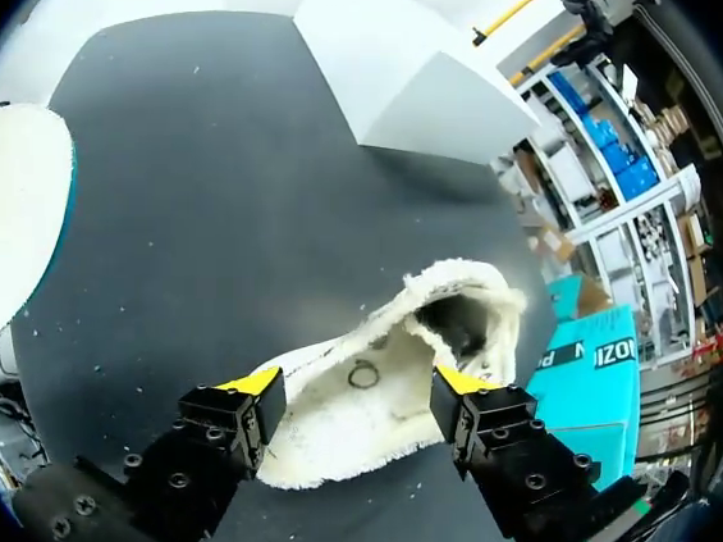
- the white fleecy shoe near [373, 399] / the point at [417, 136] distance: 286 mm.
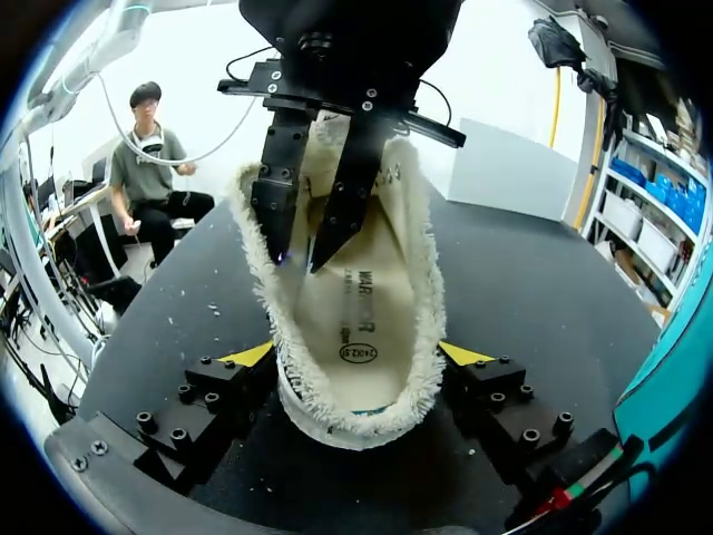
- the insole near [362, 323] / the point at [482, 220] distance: 272 mm.
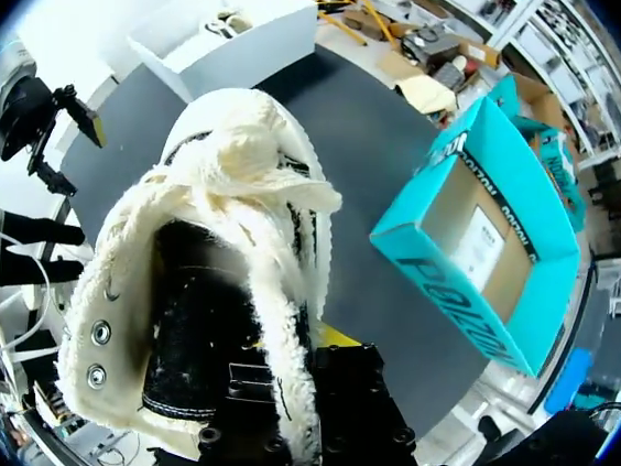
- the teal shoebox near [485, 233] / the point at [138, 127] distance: 770 mm.
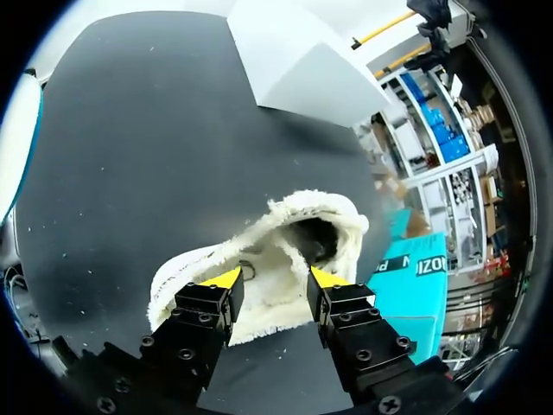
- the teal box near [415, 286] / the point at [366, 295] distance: 238 mm.
